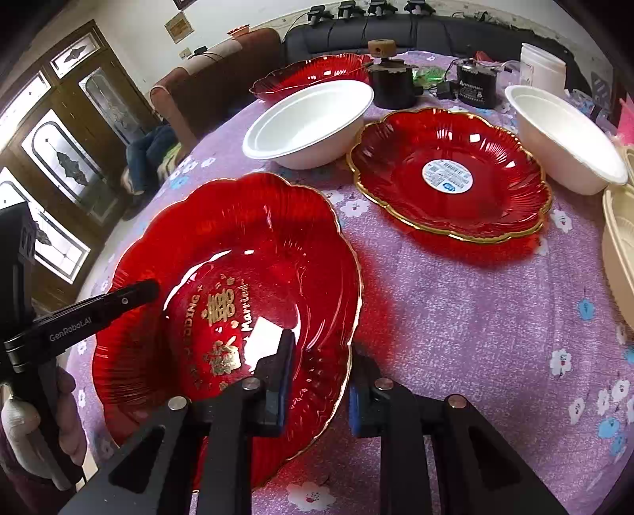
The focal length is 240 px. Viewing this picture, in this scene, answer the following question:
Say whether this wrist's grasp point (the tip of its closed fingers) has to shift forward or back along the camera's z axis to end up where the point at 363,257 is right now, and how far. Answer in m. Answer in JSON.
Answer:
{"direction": "forward", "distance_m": 0.022}

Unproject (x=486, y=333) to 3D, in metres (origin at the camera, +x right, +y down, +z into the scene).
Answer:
(0.096, 0.033, 0.107)

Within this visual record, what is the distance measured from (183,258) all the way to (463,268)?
0.669 ft

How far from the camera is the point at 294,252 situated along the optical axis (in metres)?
0.153

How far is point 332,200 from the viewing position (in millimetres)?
181

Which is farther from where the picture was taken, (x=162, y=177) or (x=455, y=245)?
(x=162, y=177)

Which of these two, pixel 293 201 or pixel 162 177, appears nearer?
pixel 293 201

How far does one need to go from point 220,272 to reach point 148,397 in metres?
0.110

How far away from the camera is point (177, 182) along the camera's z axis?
10.56 inches

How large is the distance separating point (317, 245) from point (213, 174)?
192mm

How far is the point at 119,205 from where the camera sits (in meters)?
2.083

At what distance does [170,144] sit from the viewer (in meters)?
1.362

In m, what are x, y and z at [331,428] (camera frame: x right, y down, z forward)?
(0.009, 0.080, 0.108)

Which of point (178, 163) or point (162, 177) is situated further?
point (162, 177)

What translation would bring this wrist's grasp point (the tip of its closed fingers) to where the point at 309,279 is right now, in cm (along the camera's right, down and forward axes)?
(-0.3, -3.3, 1.1)

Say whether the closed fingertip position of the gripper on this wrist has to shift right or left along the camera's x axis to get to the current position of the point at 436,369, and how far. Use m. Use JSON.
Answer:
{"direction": "right", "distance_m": 0.063}

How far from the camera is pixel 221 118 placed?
1.062 metres

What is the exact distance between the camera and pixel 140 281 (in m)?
0.166

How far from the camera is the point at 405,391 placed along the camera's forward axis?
71mm

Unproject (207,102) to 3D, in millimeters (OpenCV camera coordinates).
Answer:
(-547, -883, 939)

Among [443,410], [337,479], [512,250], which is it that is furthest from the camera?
[512,250]

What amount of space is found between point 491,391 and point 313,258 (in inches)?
4.99

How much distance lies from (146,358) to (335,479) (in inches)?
6.02

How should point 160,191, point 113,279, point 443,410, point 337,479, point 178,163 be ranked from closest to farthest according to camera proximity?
1. point 443,410
2. point 337,479
3. point 113,279
4. point 160,191
5. point 178,163

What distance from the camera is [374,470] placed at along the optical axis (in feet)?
0.293

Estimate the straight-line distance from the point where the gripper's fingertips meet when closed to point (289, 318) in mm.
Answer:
21

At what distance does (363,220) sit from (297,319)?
0.270ft
